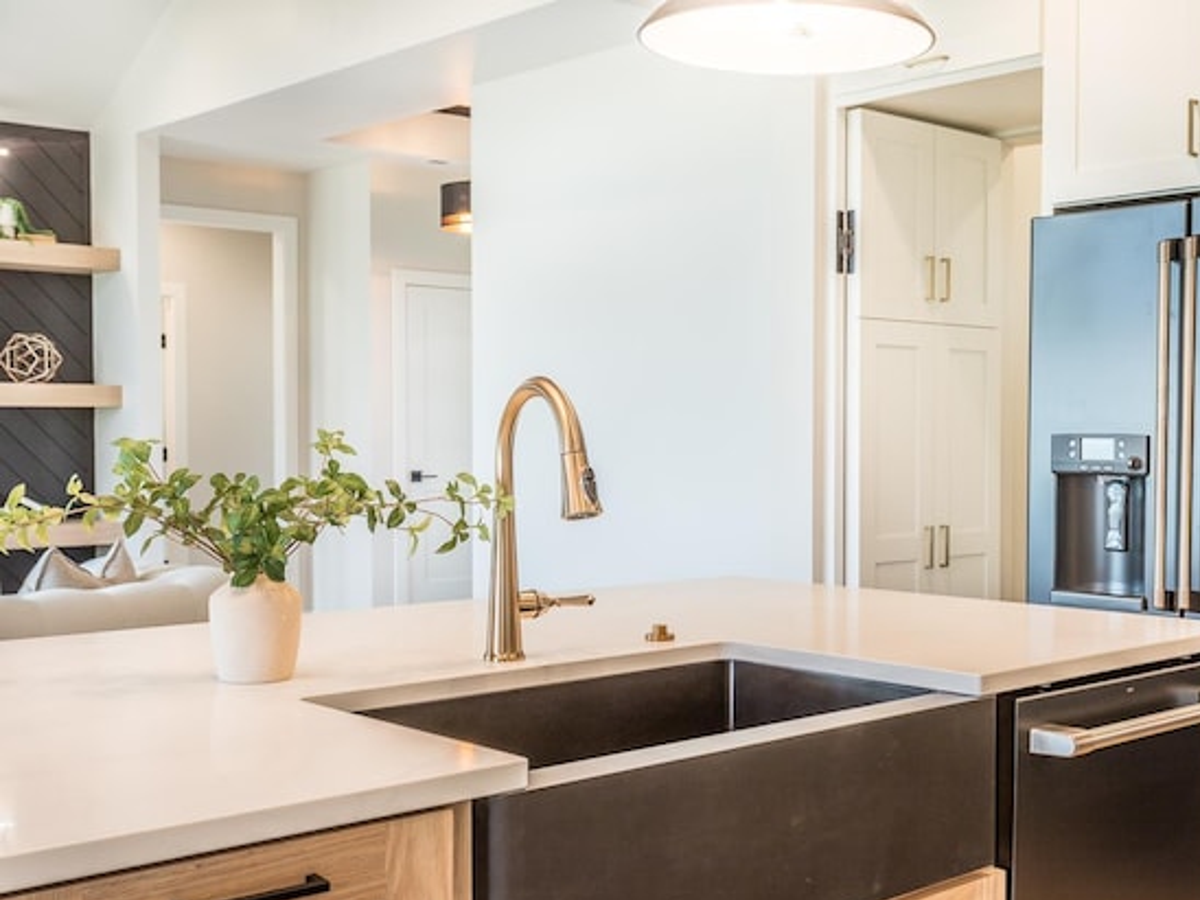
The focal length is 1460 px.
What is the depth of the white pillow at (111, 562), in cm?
337.9
